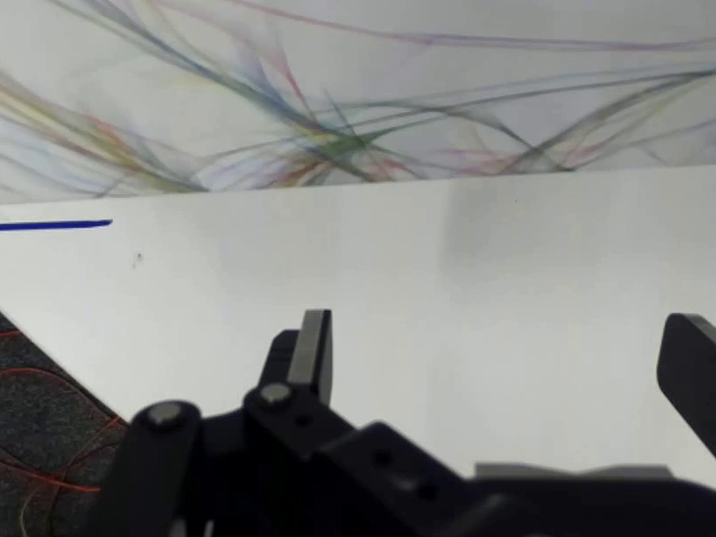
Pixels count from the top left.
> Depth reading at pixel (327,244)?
8.9 inches
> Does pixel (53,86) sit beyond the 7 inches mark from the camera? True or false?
false
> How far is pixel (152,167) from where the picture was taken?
5.0 inches
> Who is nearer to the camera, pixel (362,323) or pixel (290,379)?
pixel (290,379)
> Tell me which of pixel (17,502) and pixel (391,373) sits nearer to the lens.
pixel (391,373)
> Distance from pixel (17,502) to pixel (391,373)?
52.1 inches
